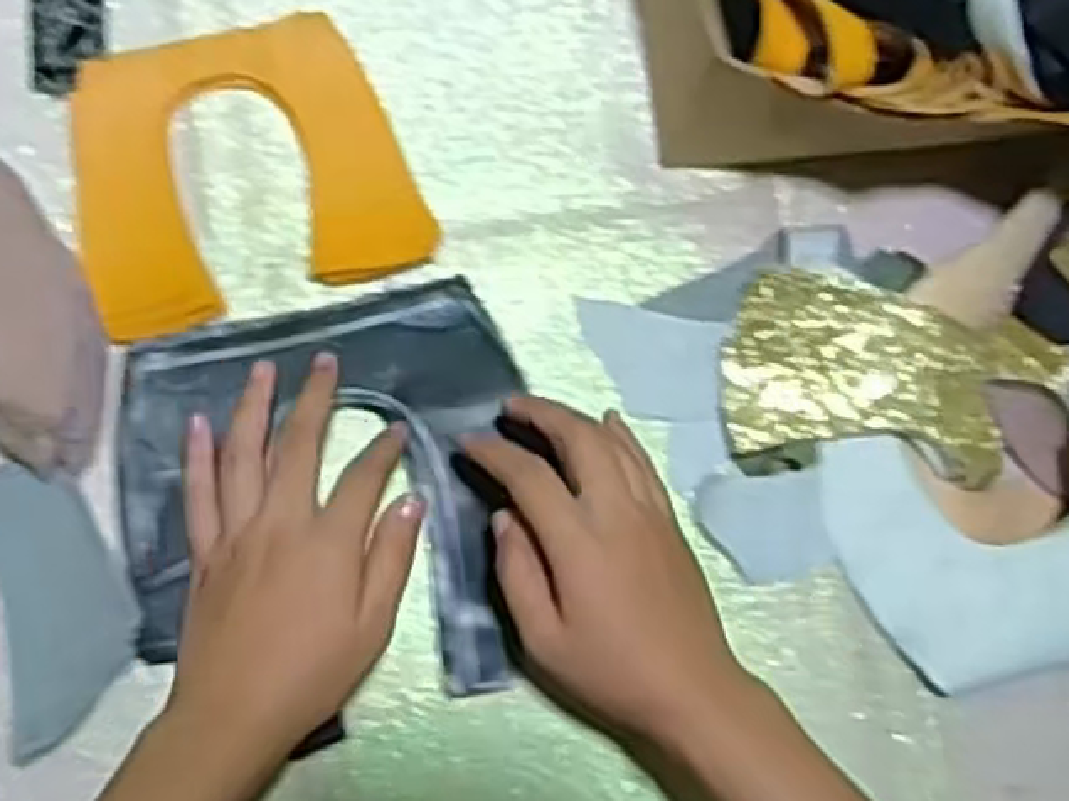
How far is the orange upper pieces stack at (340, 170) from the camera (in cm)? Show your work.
Endpoints: (74, 229), (400, 142)
Real size: about 15.2 cm
Size in the image = sqrt((400 - 74)^2 + (229 - 142)^2) = 337 px
Focal length: about 1270 px
Distance from the camera = focal length * real size / size in the image = 1270 * 15.2 / 337 = 57.3 cm
